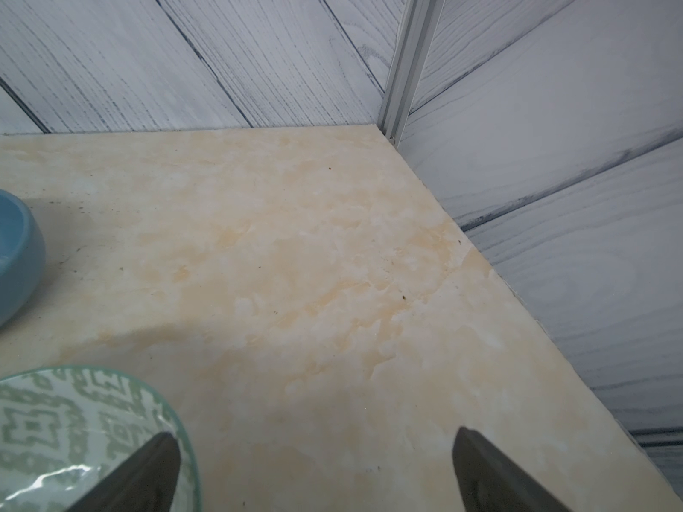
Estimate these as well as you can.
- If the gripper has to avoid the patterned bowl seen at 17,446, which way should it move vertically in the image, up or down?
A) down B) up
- B
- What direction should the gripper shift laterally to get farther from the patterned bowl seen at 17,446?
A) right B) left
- A
